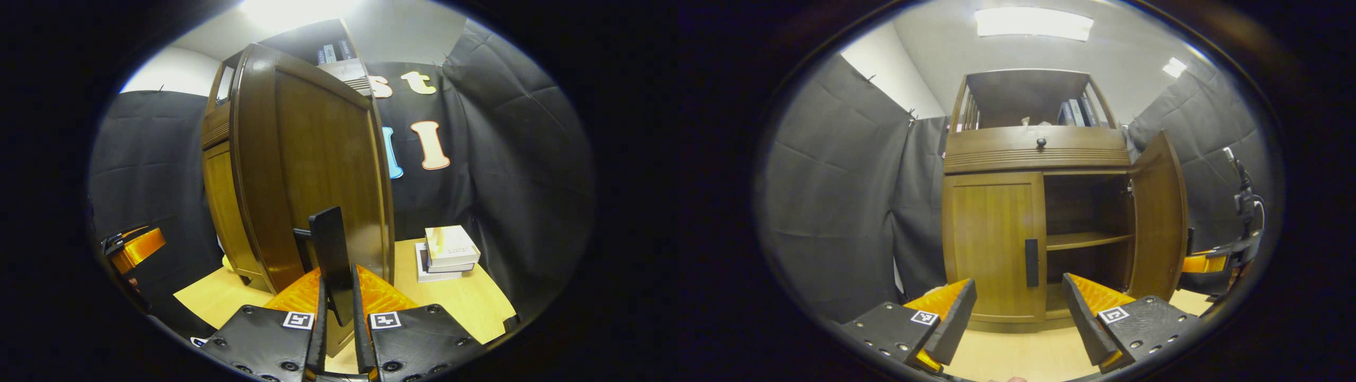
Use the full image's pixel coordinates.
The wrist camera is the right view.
Q1. For this image, determine the depth of pixel [895, 262]. [mm] Format: JSON
A1. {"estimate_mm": 737}

Q2. Find the depth of pixel [915, 217]. [mm] Format: JSON
A2. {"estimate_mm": 798}

Q3. Find the depth of pixel [899, 252]. [mm] Format: JSON
A3. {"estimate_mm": 749}

Q4. In three-dimensional space, how far apart are pixel [899, 252] and pixel [895, 262]? [mm] Format: JSON
A4. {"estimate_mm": 89}

